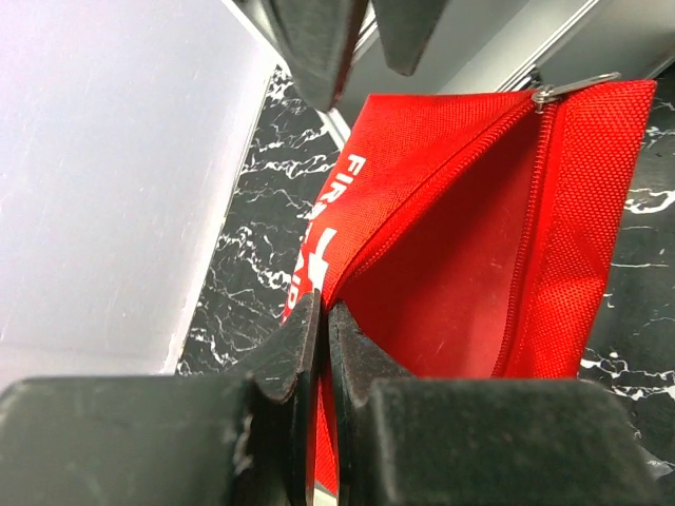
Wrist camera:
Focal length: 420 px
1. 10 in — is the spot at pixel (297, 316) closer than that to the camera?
yes
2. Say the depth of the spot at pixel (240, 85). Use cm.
about 70.0 cm
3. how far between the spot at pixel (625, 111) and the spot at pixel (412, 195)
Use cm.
about 6.7 cm
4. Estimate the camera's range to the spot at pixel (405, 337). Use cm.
about 16.4 cm
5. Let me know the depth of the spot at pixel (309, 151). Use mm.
about 575 mm
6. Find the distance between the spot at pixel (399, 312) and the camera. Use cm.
about 16.2 cm
